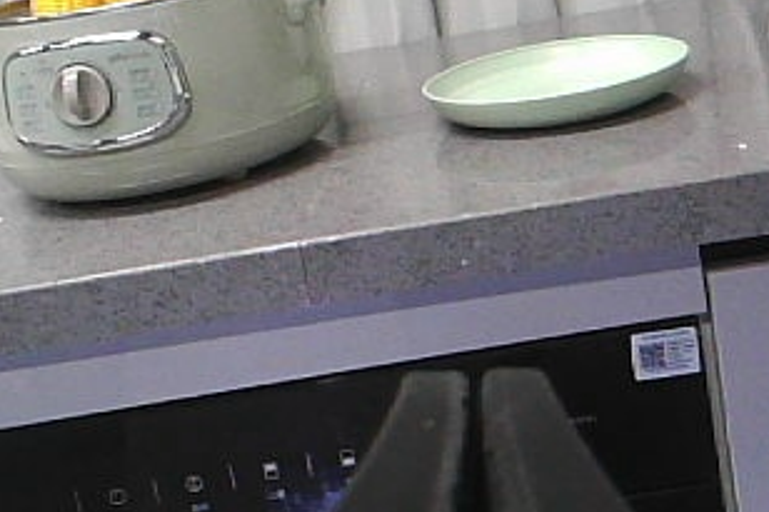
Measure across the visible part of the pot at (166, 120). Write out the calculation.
Real span ≈ 12.3 cm
Endpoints: (146, 1), (178, 186)
Span in pixels = √((178 - 146)² + (186 - 1)²) = 188 px
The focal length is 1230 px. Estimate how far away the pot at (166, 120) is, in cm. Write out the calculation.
Depth = focal length × real span / span in pixels = 1230 × 12.3 / 188 = 80.5 cm
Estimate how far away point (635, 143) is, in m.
0.789
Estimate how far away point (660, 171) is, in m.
0.724
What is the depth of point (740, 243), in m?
0.725
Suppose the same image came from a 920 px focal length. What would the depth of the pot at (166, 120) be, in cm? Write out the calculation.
Depth = focal length × real span / span in pixels = 920 × 12.3 / 188 = 60.2 cm
